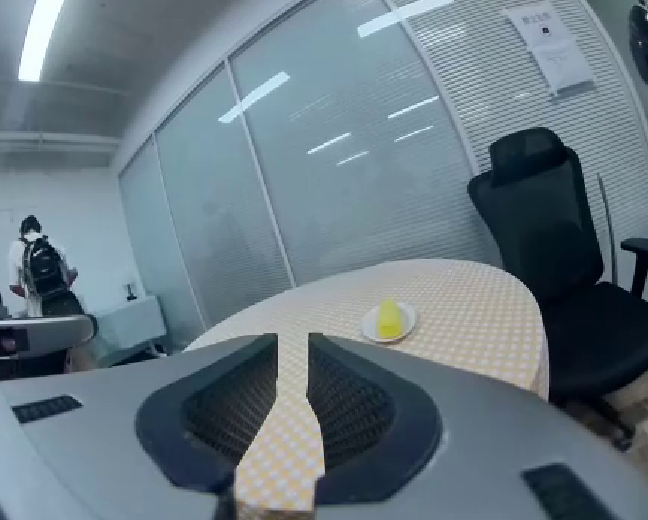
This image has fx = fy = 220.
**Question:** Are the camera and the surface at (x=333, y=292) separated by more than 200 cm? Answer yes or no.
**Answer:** no

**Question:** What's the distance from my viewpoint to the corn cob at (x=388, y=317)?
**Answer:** Its depth is about 49.1 cm.

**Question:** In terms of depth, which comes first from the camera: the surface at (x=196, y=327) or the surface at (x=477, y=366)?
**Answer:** I'd say the surface at (x=477, y=366).

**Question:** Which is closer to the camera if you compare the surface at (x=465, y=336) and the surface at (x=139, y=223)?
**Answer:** The surface at (x=465, y=336), by the look of it.

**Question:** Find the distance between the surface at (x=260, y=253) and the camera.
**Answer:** The depth is 142.0 cm.

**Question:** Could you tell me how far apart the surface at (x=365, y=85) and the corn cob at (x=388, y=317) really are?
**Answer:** Estimated: 107.9 cm.

